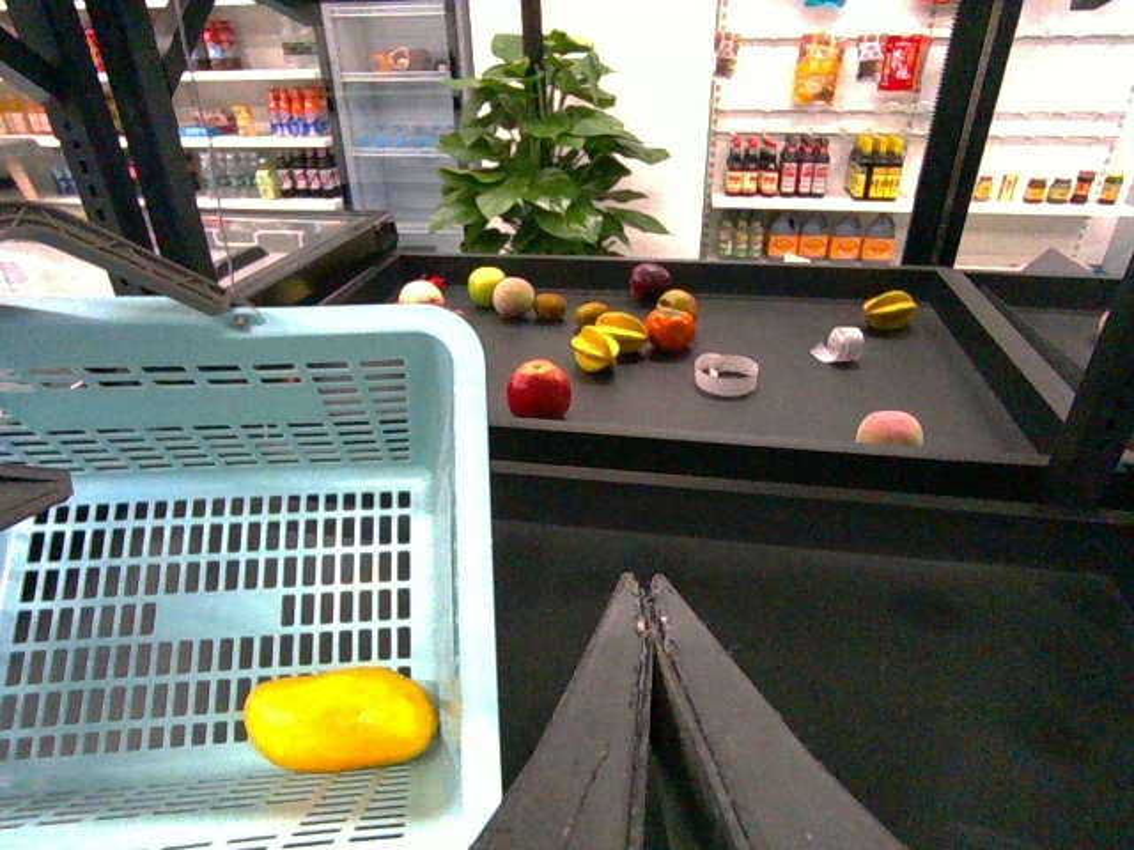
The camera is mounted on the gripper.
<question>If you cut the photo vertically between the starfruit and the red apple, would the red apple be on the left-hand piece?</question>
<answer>Yes.</answer>
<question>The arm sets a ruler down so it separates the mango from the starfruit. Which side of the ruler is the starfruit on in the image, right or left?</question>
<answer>Right.</answer>
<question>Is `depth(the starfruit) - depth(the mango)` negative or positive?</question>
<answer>Positive.</answer>
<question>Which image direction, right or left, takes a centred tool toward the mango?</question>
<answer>Left.</answer>
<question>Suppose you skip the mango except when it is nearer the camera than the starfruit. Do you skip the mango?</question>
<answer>No.</answer>
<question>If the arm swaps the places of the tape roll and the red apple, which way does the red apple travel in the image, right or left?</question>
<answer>Right.</answer>
